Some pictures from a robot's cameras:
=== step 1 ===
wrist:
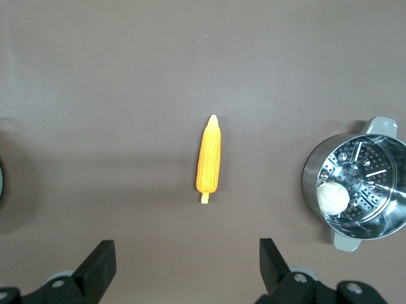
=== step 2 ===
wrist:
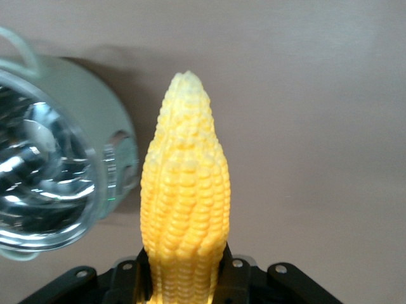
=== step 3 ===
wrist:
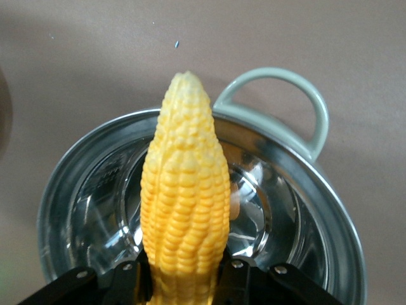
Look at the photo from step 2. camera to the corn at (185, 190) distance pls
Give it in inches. 3.8 inches
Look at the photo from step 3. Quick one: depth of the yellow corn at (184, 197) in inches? 3.9 inches
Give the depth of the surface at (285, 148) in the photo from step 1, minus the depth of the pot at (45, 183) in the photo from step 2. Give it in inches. 9.7 inches
